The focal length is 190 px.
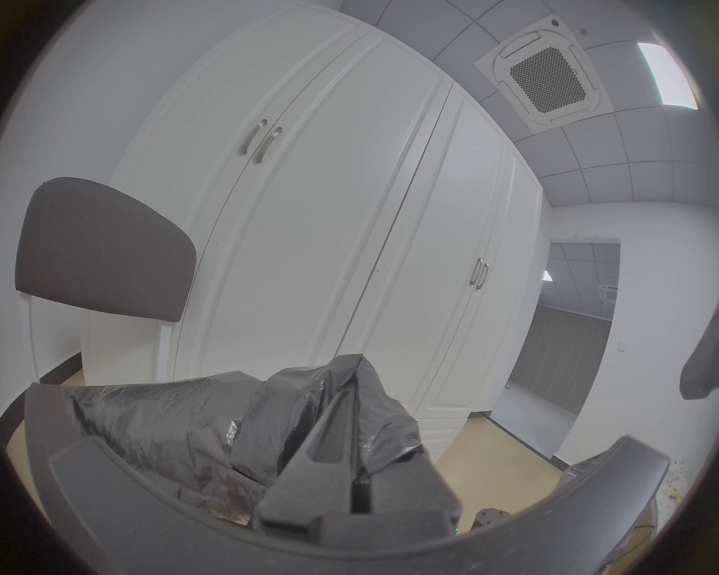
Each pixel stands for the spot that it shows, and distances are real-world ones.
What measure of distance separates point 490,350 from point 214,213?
110.3cm

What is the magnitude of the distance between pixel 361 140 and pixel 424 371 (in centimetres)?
75.0

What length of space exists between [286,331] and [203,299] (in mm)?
216

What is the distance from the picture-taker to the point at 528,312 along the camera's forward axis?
72.01 inches

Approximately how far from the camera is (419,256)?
555 millimetres

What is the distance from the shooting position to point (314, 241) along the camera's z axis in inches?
17.85

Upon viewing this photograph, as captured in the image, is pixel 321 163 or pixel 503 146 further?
pixel 503 146

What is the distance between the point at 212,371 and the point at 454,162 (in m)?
0.97

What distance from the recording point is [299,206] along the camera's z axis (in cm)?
42.9

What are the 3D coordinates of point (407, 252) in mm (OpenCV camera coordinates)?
(136, -103, 539)

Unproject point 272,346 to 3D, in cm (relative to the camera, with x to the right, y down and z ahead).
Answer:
(-21.9, 14.7, 45.3)

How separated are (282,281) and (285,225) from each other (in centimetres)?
13.3

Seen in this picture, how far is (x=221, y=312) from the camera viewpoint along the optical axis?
40.1 centimetres

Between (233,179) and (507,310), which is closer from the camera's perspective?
(233,179)

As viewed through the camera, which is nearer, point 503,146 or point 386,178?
point 386,178

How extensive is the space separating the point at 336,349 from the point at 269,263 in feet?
0.92

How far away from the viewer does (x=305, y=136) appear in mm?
404

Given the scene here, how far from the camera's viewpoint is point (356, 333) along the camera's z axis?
1.713 ft

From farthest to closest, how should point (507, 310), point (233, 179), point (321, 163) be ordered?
1. point (507, 310)
2. point (321, 163)
3. point (233, 179)

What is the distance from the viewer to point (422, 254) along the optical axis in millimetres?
556

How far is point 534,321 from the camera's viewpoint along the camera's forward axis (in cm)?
424.2

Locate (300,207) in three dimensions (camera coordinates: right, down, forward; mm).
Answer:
(-138, -190, 431)

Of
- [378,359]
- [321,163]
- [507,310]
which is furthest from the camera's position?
[507,310]
